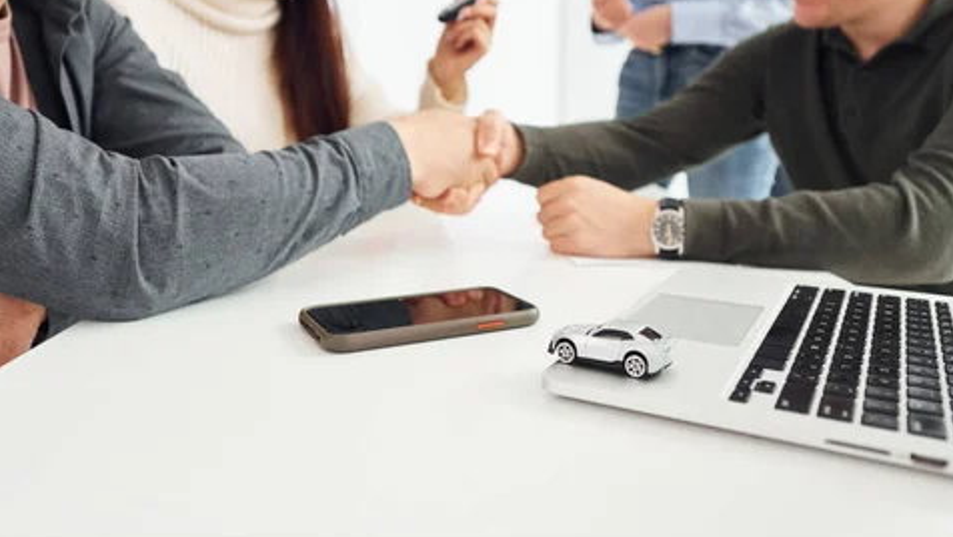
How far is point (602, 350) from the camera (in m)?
0.534
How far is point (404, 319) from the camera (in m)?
0.682
